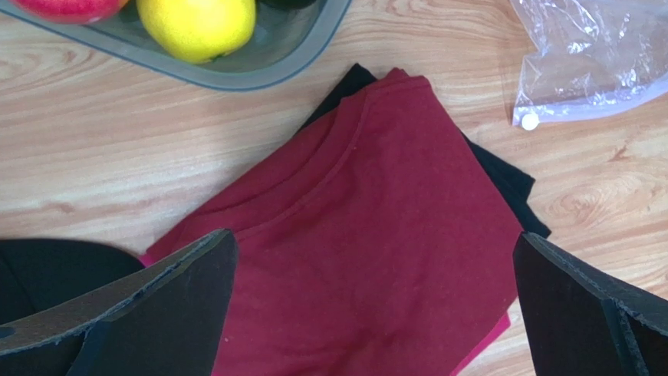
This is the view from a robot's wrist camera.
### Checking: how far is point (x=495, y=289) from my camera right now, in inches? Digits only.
15.9

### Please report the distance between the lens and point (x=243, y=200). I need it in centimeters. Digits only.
37.8

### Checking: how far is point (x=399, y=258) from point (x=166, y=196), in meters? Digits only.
0.187

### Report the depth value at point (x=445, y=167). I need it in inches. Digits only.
15.6

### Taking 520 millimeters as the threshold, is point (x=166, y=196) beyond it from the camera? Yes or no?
no

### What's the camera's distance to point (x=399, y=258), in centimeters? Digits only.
38.4

